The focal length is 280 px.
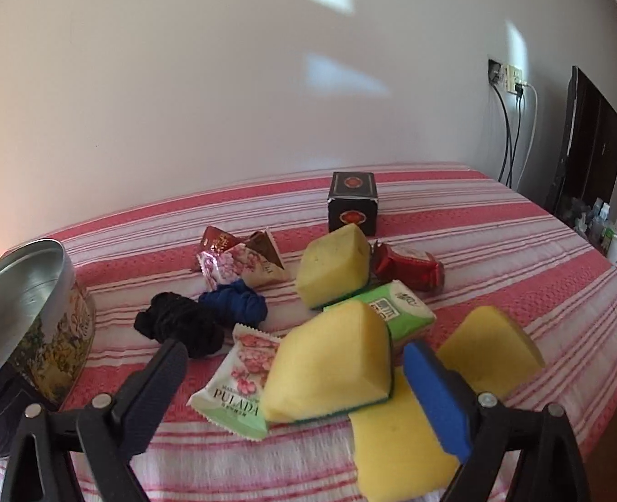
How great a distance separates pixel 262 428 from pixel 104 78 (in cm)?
55.1

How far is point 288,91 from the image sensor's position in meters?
0.438

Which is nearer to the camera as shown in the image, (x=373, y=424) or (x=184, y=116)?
(x=373, y=424)

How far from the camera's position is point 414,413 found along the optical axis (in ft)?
0.346

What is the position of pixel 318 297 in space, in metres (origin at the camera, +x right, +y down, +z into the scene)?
(0.007, 0.036, 0.212)

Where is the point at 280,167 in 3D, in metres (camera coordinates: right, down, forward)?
(-0.053, -0.160, 0.516)

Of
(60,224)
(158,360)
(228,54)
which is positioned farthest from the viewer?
(60,224)

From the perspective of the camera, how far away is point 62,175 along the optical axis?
0.370 meters

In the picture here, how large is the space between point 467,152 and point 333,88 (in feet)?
1.336

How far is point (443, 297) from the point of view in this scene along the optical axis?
230mm

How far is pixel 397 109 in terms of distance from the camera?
51.0cm

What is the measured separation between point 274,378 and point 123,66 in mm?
519

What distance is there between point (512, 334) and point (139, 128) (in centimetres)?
55.3

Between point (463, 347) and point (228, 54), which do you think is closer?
point (463, 347)

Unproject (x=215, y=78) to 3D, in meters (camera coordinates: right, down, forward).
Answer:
(-0.153, -0.295, 0.389)

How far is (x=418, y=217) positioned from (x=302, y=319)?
0.767ft

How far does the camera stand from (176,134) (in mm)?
421

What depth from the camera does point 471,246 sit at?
298 mm

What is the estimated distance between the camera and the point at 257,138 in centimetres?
47.2

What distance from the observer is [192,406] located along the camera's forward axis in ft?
0.448

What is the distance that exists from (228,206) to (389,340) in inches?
13.38

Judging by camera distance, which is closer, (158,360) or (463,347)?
(158,360)

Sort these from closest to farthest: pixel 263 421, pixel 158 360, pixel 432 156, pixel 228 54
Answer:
pixel 158 360, pixel 263 421, pixel 228 54, pixel 432 156
